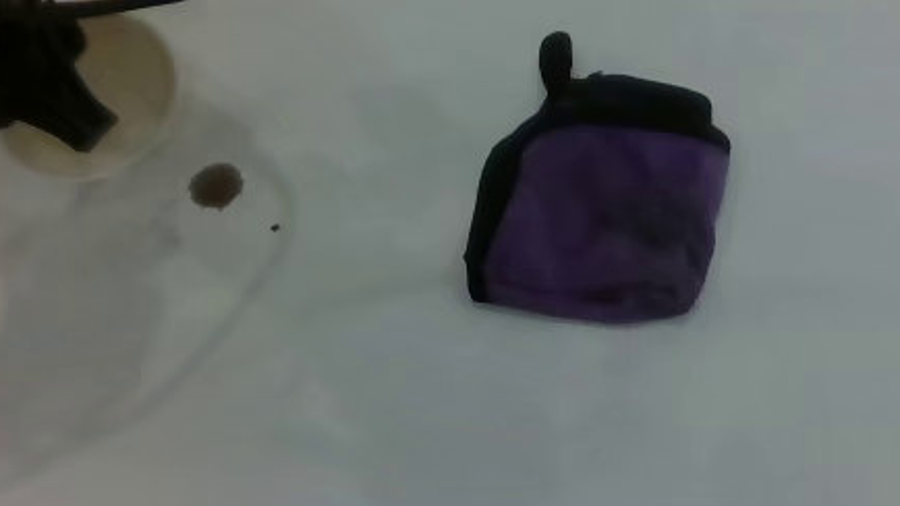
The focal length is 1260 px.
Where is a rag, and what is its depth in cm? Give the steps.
Pixel: (600, 216)
Edges: (486, 159), (719, 209)
Span in the image = sqrt((719 - 486)^2 + (209 - 159)^2) = 238 px
Physical span: about 10.8 cm
Depth = focal length * physical span / span in the image = 1260 * 10.8 / 238 = 57.2 cm
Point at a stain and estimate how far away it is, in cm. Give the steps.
Pixel: (216, 185)
Edges: (198, 204), (236, 166)
Span in the image = sqrt((236 - 198)^2 + (204 - 166)^2) = 54 px
Physical span: about 2.6 cm
Depth = focal length * physical span / span in the image = 1260 * 2.6 / 54 = 60.7 cm
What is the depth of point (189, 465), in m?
0.518
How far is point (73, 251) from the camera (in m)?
0.578
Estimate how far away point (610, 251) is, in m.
0.540
